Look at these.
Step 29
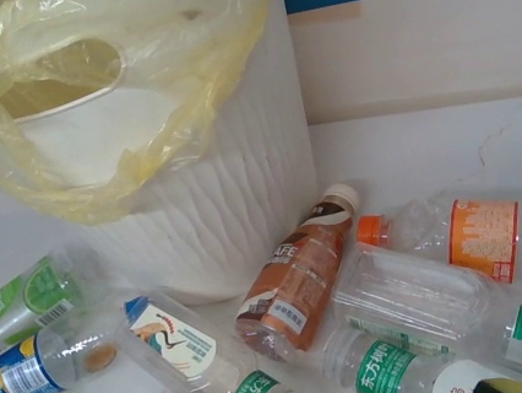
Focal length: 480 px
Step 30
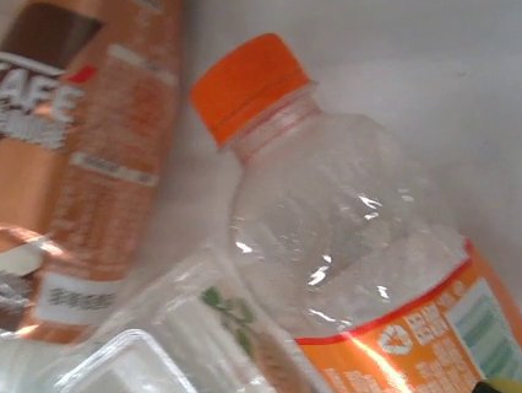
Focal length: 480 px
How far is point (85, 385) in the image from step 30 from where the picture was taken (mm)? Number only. 190
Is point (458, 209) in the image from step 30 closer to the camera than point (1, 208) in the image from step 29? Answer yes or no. yes
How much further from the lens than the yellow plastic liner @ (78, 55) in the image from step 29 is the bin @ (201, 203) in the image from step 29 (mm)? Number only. 103
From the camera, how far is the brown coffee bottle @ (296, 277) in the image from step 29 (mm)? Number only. 366
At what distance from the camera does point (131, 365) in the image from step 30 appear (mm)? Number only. 184
